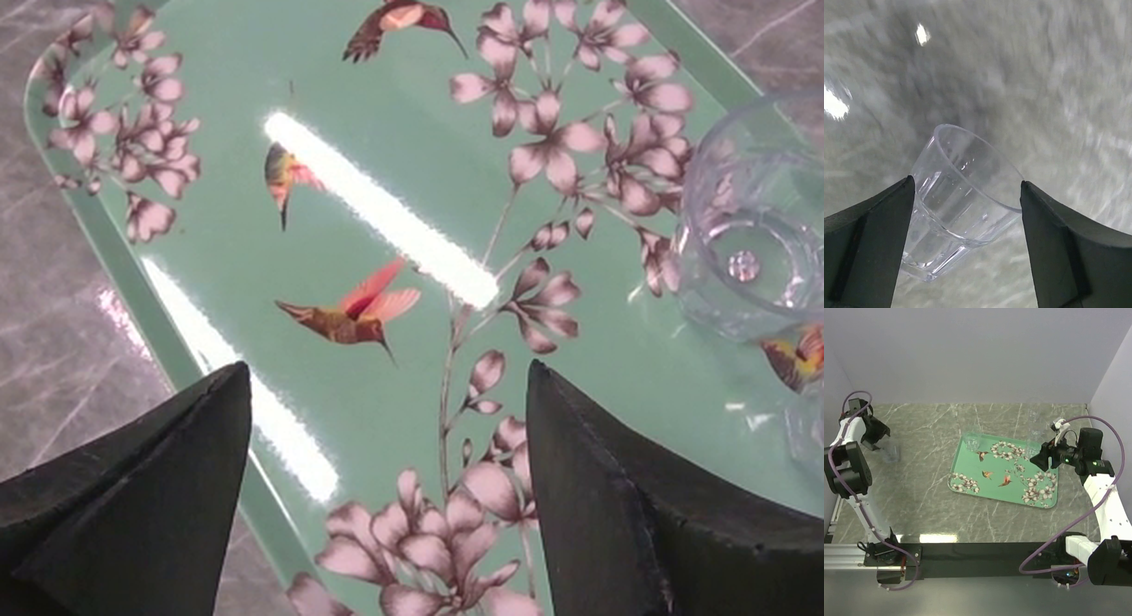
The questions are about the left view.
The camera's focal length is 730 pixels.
Operator: what's the forward distance to the large mint-green rectangular tray seen at (x=230, y=57) from the fingertips along the approach axis
1) 281 mm
2) 520 mm
Robot: 1)
Operator: If you want to line up with the large mint-green rectangular tray seen at (x=230, y=57), is it a left or a right move?
1) right
2) left
Robot: 2)
